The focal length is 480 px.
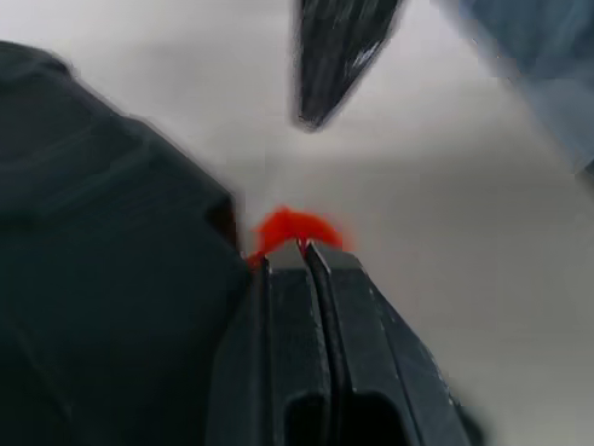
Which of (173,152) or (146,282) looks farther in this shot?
(173,152)

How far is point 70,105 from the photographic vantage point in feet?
0.383

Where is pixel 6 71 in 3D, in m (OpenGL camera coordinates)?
(-0.080, 0.042, -0.127)

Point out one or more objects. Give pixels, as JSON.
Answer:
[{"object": "latch", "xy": [289, 233]}]

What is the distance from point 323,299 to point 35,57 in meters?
0.113

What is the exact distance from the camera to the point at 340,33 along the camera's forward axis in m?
0.132

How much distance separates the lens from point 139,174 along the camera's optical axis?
104 mm

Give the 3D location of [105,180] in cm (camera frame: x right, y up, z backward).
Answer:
(-4.2, 0.9, -10.3)

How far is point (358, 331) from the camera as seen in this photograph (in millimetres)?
66

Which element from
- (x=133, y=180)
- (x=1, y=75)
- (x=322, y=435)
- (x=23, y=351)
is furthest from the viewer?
(x=1, y=75)

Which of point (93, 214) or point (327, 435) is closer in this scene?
point (327, 435)

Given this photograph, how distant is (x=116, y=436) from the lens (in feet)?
0.240

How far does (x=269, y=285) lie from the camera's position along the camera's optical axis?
0.076m

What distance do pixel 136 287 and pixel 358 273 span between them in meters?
0.044

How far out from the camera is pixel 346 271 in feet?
0.257

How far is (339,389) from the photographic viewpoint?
0.060 m

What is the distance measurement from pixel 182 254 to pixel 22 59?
0.274ft
